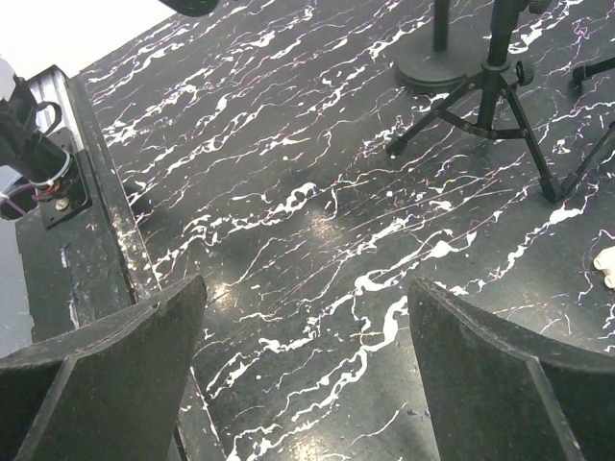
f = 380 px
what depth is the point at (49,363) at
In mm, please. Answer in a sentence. The range from the camera to the point at (49,363) is 63 millimetres.
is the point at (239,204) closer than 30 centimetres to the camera Nope
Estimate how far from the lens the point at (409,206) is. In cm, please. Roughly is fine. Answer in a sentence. Relative to the camera, the point at (409,206) sits at a depth of 37 centimetres.
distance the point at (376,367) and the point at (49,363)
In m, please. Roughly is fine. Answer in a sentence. A straight line from the point at (376,367) to the point at (49,363) would be 0.28 metres long.
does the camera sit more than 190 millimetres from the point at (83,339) Nope
